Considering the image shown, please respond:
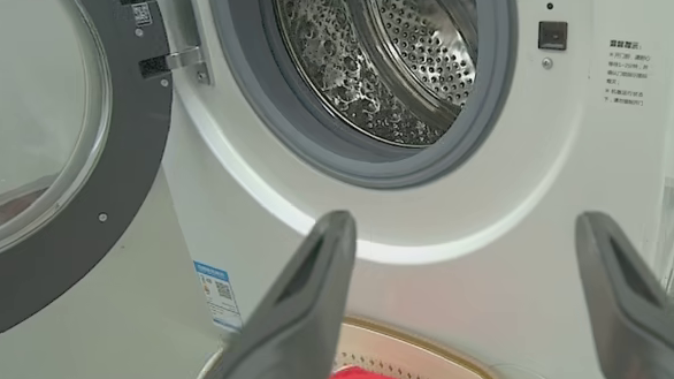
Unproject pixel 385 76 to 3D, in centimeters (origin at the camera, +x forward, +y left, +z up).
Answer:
(61.3, -5.1, 12.3)

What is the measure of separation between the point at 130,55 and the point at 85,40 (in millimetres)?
43

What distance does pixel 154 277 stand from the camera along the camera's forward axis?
1046 mm

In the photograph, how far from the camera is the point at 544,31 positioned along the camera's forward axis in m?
0.400

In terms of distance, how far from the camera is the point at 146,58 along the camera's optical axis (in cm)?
59.2

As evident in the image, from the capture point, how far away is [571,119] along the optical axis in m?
0.402

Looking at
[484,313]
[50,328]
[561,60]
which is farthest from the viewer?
[50,328]

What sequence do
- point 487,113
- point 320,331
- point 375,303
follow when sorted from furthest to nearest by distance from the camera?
point 375,303, point 487,113, point 320,331

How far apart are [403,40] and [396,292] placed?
261 mm

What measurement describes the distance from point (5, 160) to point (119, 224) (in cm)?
12.5

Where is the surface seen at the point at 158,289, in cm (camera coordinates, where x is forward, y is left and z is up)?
(100.1, 29.7, -16.6)

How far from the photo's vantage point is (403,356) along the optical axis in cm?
58.9

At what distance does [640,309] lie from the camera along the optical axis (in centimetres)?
7.9

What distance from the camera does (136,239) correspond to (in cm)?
117.9

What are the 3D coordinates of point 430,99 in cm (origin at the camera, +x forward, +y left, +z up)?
(58.9, -9.6, 9.7)

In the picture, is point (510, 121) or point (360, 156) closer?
point (510, 121)

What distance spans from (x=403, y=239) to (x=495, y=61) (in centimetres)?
20.8

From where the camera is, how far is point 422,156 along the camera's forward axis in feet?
1.672

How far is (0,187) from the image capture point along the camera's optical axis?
497 millimetres

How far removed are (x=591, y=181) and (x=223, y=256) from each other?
0.480 meters

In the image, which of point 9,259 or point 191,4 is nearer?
point 9,259

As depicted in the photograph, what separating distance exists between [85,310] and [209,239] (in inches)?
14.37
